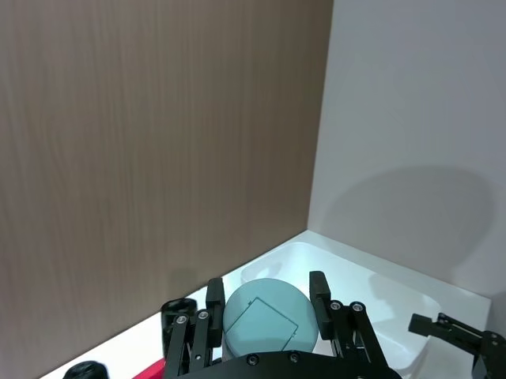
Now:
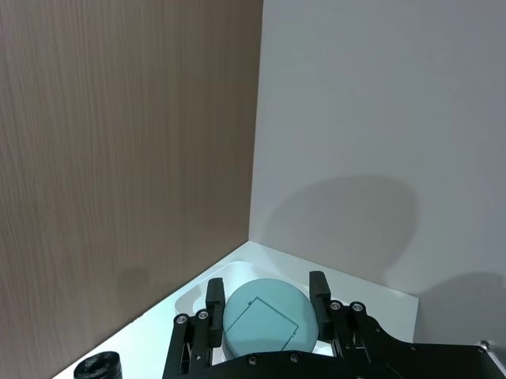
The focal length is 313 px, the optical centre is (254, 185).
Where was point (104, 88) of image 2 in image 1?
[190, 68]
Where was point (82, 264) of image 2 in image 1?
[161, 228]
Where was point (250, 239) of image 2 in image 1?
[308, 228]
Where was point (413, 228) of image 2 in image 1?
[488, 224]
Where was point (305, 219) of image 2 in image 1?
[367, 210]
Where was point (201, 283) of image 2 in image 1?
[264, 258]
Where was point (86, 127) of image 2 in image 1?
[173, 103]
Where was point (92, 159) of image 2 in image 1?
[175, 133]
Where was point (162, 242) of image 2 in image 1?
[228, 218]
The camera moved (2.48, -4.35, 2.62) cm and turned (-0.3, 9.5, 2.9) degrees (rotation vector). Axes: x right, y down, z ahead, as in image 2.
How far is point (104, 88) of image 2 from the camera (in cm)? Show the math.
Match in image 1: (190, 68)
Lens distortion: small
Corrected for the turn = (190, 68) rotated by (0.3, -9.5, -2.9) degrees = (127, 65)
Disparity in x = 127 - 104 = 23 px
Pixels from centre = 127 - 254 = -127 px
Depth = (focal length * move right - pixels from centre * move ahead) / disparity = (313 * 2.48 - (-127) * 2.62) / 23 = (776.24 - (-332.74)) / 23 = 1108.98 / 23 = 48.2 cm
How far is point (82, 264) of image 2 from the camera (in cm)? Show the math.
Match in image 1: (161, 228)
Lens distortion: small
Corrected for the turn = (161, 228) rotated by (0.3, -9.5, -2.9) degrees = (104, 235)
Disparity in y = 235 - 264 = -29 px
Pixels from centre = 235 - 185 = 50 px
Depth = (focal length * move down - pixels from centre * move ahead) / disparity = (313 * (-4.35) - 50 * 2.62) / (-29) = (-1361.55 - 131) / (-29) = -1492.55 / (-29) = 51.5 cm
